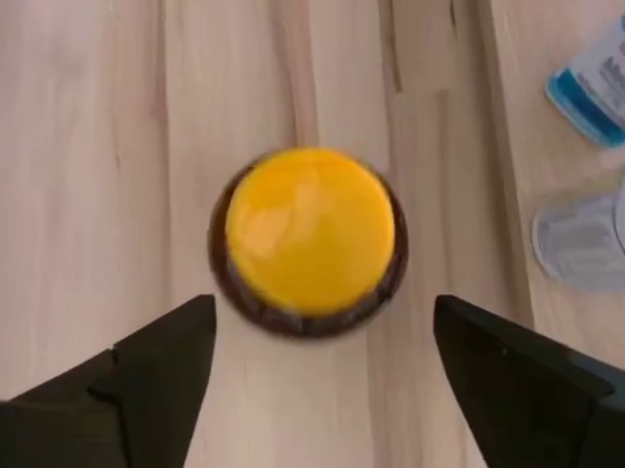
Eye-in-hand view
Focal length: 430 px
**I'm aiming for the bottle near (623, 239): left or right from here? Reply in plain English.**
For alignment with the bottle near (623, 239), the direction of travel is right.

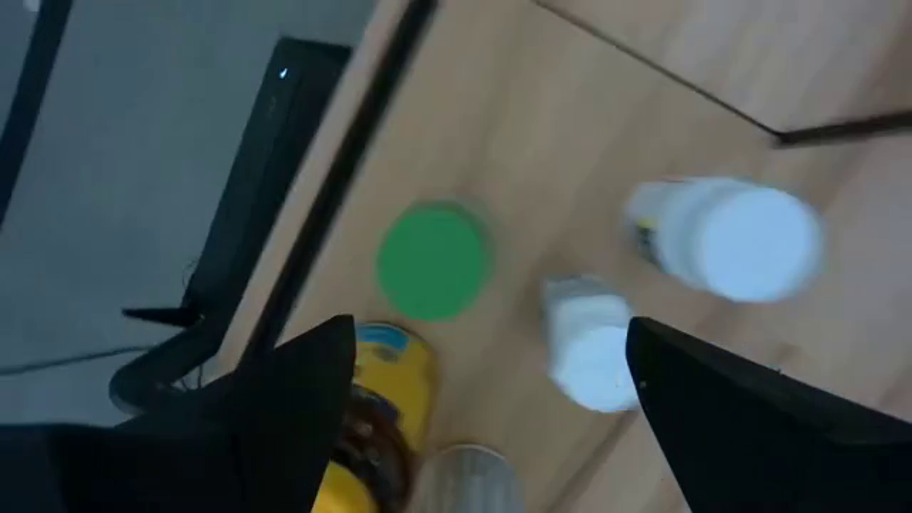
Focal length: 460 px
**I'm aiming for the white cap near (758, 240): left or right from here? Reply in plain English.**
For alignment with the white cap near (758, 240), the direction of travel is right.

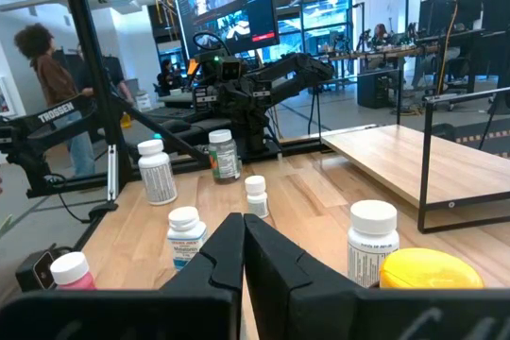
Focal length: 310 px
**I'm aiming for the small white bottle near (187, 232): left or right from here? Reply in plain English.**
For alignment with the small white bottle near (187, 232), the direction of travel is left.

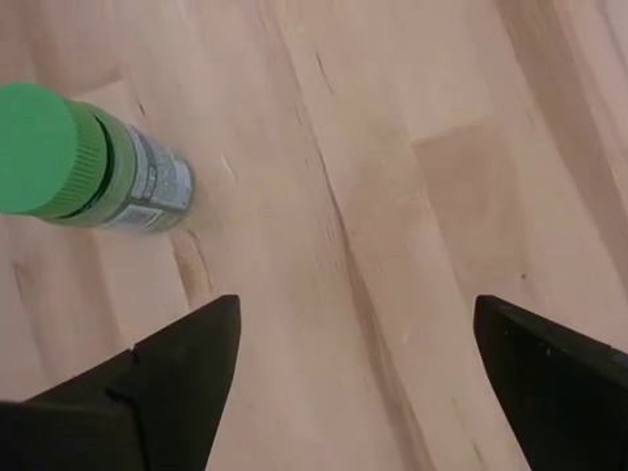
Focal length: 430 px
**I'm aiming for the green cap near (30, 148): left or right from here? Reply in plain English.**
For alignment with the green cap near (30, 148), the direction of travel is left.

